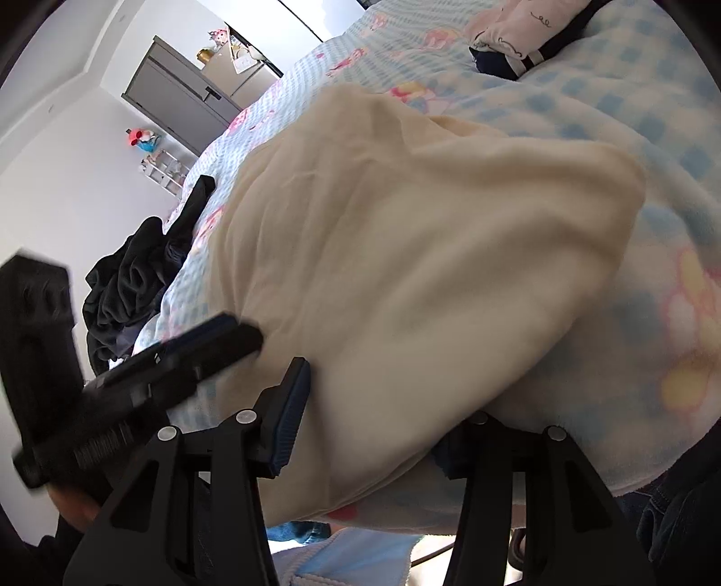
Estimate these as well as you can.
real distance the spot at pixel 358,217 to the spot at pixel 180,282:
38.2 cm
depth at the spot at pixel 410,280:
9.3 cm
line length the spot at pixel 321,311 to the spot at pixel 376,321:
2.7 cm
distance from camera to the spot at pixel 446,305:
8.4 cm
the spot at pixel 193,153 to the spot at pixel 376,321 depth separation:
237.7 cm
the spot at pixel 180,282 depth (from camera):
37.3 cm
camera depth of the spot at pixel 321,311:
11.5 cm
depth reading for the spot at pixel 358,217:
11.6 cm
